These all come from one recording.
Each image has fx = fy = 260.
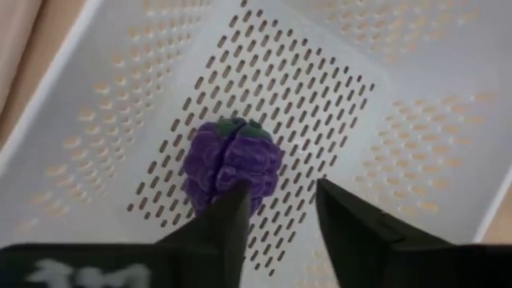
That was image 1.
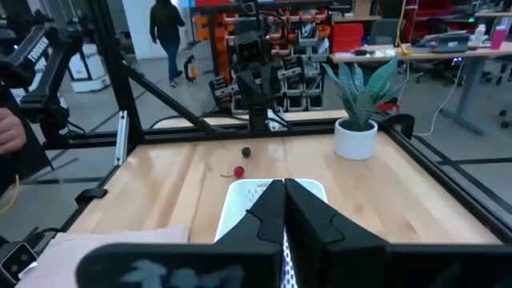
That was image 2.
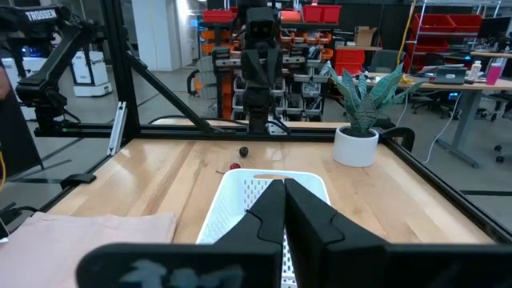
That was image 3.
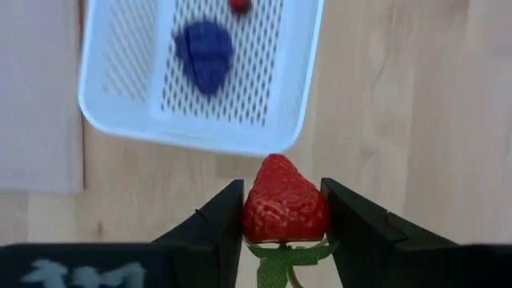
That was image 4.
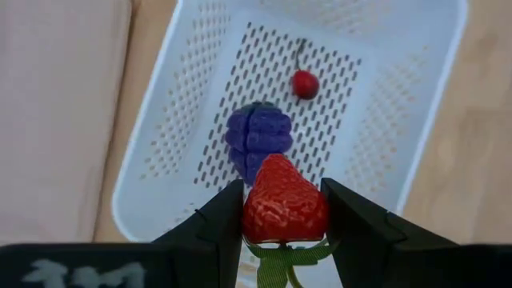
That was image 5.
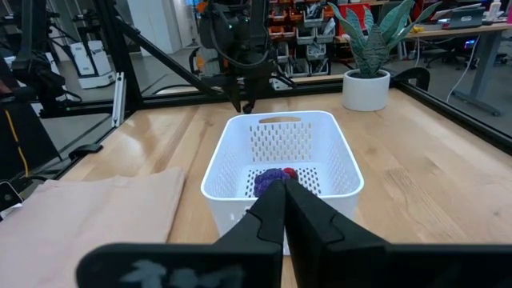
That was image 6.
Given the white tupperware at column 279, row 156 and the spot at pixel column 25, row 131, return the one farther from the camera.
The more distant is the spot at pixel column 25, row 131.
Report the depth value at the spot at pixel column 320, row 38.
About 91.3 inches from the camera.
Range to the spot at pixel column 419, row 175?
Its depth is about 14.8 inches.
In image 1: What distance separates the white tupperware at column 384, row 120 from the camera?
Estimated at 6.9 inches.
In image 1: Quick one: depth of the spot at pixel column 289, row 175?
Close to 7.2 inches.
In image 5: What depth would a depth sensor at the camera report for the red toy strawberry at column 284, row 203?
Its depth is about 3.6 inches.
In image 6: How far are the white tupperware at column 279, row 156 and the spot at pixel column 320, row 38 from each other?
Best guess: 86.8 inches.
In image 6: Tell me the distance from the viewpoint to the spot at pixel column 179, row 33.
About 206.1 inches.
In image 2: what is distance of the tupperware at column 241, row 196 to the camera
Looks like 17.4 inches.
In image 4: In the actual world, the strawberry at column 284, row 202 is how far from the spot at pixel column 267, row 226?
Close to 0.4 inches.
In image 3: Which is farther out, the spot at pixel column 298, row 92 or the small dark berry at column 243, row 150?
Farther: the spot at pixel column 298, row 92
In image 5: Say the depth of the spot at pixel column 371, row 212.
It's roughly 2.9 inches from the lens.
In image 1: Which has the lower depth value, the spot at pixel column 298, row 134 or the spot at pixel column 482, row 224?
The spot at pixel column 482, row 224 is in front.
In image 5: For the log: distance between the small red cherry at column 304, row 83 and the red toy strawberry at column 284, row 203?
I get 5.6 inches.
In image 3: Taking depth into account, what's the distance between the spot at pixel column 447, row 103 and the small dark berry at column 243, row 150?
It's about 198.5 inches.
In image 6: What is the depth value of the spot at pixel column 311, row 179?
Roughly 15.1 inches.
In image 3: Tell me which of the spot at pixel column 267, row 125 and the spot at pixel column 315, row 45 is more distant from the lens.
It would be the spot at pixel column 315, row 45.
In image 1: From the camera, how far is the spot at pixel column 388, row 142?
Around 6.3 inches.
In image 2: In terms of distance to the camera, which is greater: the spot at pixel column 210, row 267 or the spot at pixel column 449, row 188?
The spot at pixel column 449, row 188, it's more distant.
